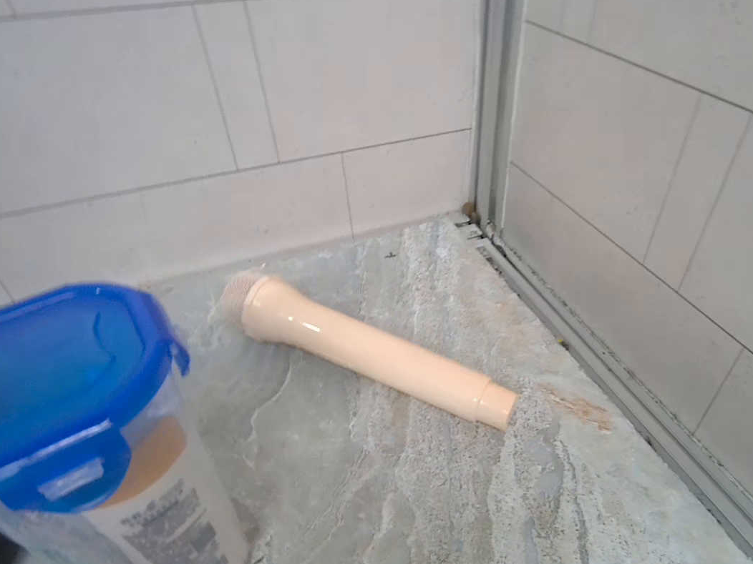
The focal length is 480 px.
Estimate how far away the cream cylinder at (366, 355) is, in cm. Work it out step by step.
Physical size ≈ 22.9 cm
Edges: (225, 289), (508, 421)
Apparent size = sqrt((508 - 225)^2 + (421 - 289)^2) = 312 px
Depth = focal length * physical size / apparent size = 480 * 22.9 / 312 = 35.2 cm
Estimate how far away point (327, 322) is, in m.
0.354
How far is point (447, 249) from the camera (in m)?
0.479
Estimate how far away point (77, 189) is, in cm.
39.7
